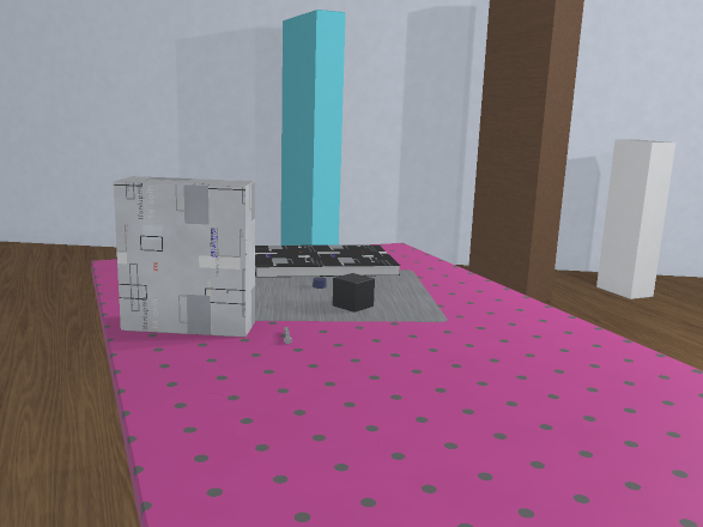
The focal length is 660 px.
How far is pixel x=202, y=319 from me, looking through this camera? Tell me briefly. Roughly 32.3 inches.
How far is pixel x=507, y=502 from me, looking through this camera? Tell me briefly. Roughly 19.6 inches.
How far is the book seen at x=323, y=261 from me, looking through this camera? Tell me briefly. Roughly 45.3 inches.
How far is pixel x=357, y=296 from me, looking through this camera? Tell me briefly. Roughly 36.7 inches.
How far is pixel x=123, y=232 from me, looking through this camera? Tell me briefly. Roughly 31.5 inches.
